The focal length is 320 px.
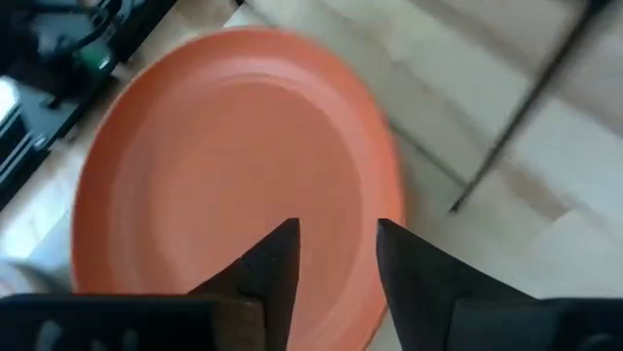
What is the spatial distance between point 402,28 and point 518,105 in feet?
0.312

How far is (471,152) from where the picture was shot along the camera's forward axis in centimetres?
19.4

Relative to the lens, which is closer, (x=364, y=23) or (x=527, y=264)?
(x=527, y=264)

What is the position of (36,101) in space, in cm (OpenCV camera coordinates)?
(-30.4, -8.3, 34.2)

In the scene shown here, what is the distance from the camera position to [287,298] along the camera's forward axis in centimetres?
7.8

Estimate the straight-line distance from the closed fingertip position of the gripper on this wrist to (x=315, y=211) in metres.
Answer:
0.082

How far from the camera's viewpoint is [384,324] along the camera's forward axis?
19.2 centimetres

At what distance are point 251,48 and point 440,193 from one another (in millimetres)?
153

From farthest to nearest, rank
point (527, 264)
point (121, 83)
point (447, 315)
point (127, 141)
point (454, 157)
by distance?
point (121, 83), point (127, 141), point (454, 157), point (527, 264), point (447, 315)

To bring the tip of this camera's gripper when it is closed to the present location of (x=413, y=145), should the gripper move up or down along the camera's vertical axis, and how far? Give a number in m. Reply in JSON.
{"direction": "up", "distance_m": 0.040}

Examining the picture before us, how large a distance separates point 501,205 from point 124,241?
0.790ft

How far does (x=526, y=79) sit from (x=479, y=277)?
17.7 centimetres

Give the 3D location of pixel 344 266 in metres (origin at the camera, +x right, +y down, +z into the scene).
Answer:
(0.019, 0.055, 0.196)

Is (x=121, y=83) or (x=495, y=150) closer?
(x=495, y=150)

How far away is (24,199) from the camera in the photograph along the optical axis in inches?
13.93

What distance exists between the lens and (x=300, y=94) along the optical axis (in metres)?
0.204

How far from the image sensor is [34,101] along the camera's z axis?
13.51 inches

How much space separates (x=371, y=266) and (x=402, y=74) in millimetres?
132

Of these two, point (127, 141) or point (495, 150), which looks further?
point (127, 141)

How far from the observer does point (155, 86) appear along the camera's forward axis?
22.1cm

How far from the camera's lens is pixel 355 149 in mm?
183

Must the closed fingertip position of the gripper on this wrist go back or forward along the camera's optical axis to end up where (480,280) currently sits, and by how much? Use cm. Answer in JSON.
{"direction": "back", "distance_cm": 4.5}

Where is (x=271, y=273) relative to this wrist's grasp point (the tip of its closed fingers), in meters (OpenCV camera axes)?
(-0.019, 0.001, -0.044)

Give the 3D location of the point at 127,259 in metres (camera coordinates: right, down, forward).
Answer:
(-0.124, 0.054, 0.208)

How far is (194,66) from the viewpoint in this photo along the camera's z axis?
0.717 ft

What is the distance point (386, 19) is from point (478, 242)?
0.550 ft

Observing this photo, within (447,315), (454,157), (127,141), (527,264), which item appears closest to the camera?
(447,315)
